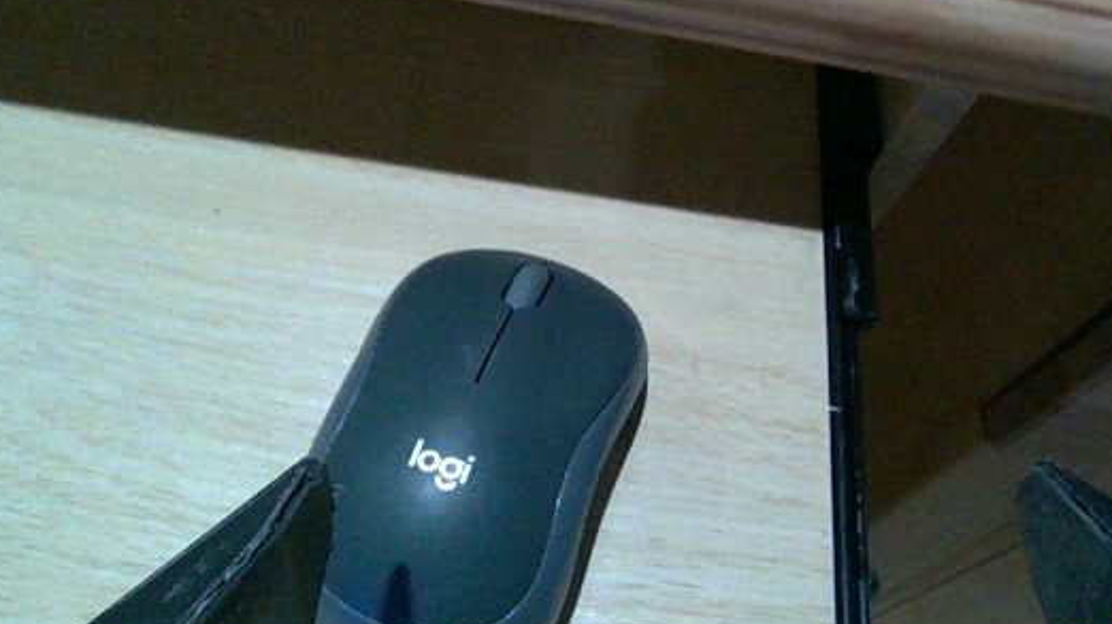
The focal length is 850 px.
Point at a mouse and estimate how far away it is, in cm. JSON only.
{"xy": [497, 378], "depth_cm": 17.0}
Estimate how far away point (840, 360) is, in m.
0.216
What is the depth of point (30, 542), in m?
0.168
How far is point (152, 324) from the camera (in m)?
0.197
